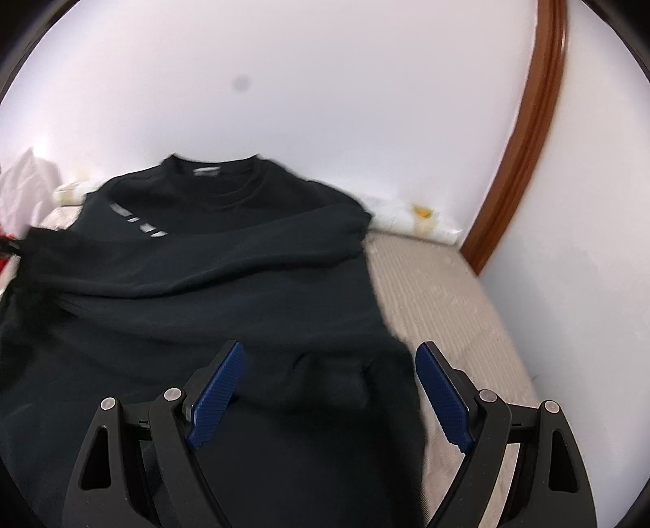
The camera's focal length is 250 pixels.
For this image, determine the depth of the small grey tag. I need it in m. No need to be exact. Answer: 0.35
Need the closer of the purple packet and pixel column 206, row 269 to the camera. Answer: no purple packet visible
